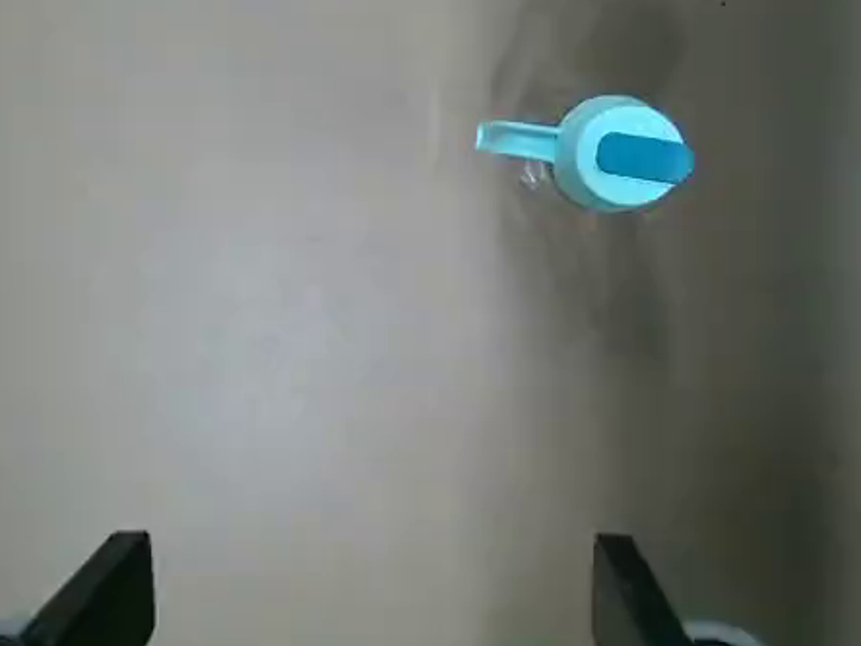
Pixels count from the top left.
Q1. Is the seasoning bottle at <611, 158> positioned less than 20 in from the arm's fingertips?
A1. yes

